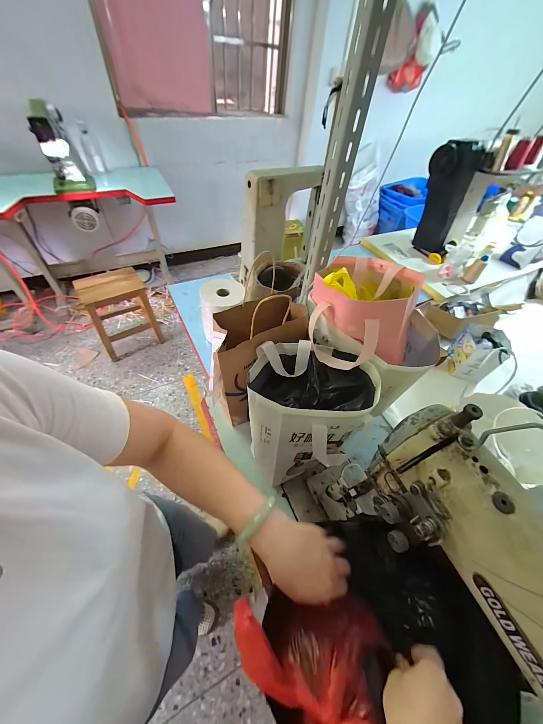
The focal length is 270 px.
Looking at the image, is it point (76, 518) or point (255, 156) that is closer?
point (76, 518)

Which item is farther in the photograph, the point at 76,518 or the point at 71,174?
the point at 71,174

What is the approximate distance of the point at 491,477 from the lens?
249mm

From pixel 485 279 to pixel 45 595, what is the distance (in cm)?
189.2

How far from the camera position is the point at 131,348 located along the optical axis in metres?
1.911

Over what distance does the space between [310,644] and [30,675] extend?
30.0 centimetres

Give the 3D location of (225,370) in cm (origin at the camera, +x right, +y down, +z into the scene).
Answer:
(-8.7, 1.7, 50.4)

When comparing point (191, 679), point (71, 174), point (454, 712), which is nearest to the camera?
point (454, 712)

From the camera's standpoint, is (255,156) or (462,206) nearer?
(462,206)

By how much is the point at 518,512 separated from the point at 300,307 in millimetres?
424

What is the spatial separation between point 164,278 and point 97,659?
2309mm

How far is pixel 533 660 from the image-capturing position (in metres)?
0.209

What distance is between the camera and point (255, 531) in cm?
31.3

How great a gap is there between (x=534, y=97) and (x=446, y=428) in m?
1.626

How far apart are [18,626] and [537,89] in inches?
73.85

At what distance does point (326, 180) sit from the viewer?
478 mm

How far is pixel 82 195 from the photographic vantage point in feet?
4.821

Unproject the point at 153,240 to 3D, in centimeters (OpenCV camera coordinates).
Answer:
(-98.4, -101.0, 221.1)

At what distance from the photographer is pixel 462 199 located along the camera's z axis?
1.185 m

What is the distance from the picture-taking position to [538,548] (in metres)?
0.216

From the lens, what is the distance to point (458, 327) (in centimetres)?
101.4

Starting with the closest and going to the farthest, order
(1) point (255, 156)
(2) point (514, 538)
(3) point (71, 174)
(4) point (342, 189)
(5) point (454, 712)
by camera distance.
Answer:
(2) point (514, 538), (5) point (454, 712), (4) point (342, 189), (3) point (71, 174), (1) point (255, 156)

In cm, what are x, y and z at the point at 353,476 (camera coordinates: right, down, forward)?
(14.4, 20.2, 46.5)
